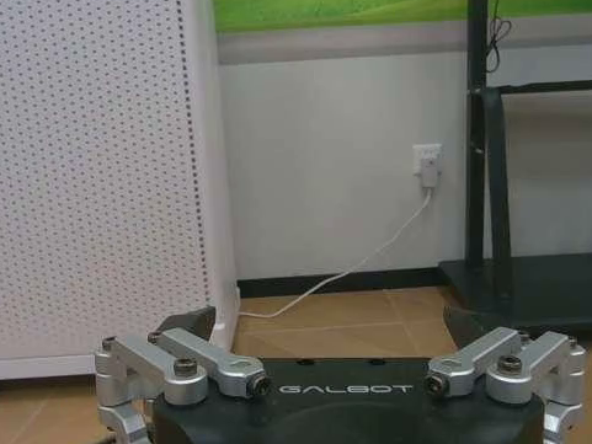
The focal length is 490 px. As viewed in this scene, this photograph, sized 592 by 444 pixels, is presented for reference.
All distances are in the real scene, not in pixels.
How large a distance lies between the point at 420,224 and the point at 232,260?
1.956 ft

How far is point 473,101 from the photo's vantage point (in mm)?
1231

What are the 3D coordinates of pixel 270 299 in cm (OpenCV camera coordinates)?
(-7.7, 23.1, 145.6)

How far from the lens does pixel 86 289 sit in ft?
3.11

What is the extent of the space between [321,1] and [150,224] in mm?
780

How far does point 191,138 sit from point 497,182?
71.3 cm

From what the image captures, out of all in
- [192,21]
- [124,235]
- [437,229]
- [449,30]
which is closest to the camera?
[192,21]

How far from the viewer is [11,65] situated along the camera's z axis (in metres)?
0.85

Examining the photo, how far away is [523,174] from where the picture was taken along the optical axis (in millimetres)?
1409

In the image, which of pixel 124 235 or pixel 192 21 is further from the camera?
pixel 124 235

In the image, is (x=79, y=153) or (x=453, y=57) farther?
(x=453, y=57)

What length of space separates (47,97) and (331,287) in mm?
922

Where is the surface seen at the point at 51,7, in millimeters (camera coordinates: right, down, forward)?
(-423, -370, 825)

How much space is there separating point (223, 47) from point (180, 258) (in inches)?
25.94

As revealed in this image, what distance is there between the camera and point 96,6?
2.709 feet

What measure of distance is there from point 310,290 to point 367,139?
0.46 metres

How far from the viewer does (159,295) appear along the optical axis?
0.95m

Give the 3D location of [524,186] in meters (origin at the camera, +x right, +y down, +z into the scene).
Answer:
(0.680, -0.106, 1.418)

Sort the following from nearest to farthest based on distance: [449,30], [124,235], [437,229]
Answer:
[124,235] → [449,30] → [437,229]

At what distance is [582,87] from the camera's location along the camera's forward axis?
3.437ft

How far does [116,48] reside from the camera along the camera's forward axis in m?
0.84

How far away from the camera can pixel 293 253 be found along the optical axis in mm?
1453

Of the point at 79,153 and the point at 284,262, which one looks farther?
the point at 284,262
